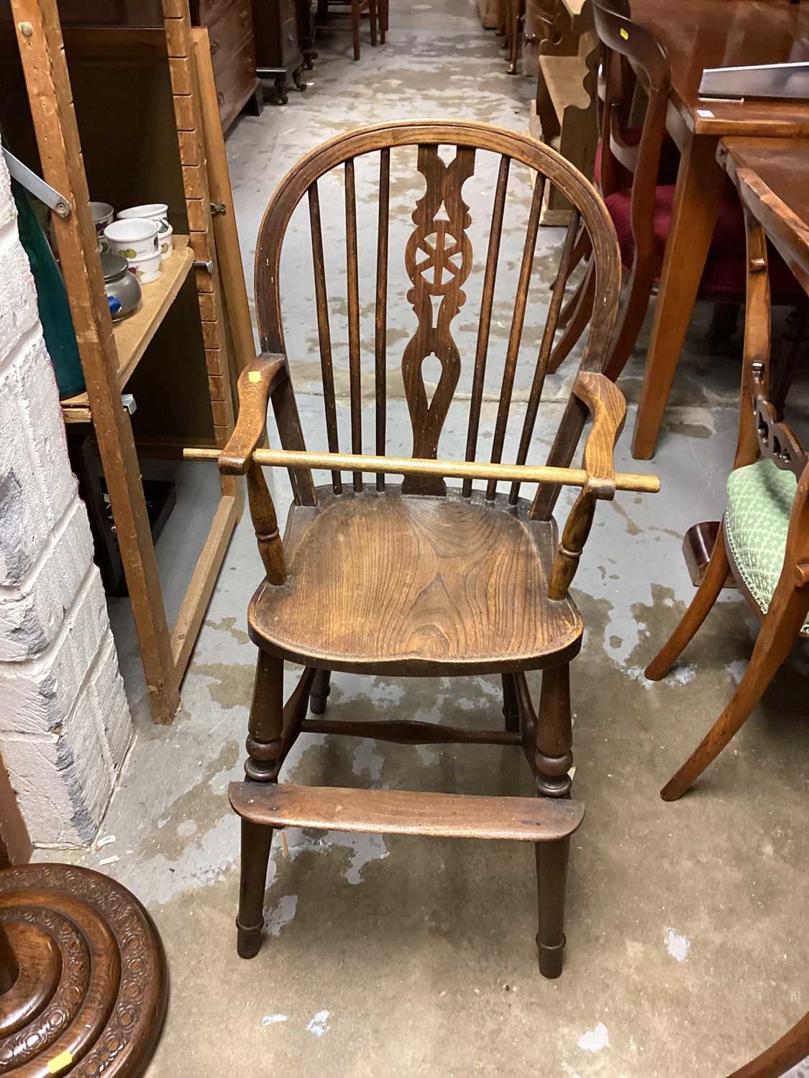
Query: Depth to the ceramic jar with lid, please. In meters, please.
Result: 1.59 metres
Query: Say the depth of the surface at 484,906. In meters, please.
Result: 1.54 metres
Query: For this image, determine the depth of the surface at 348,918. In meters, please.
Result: 1.53 metres
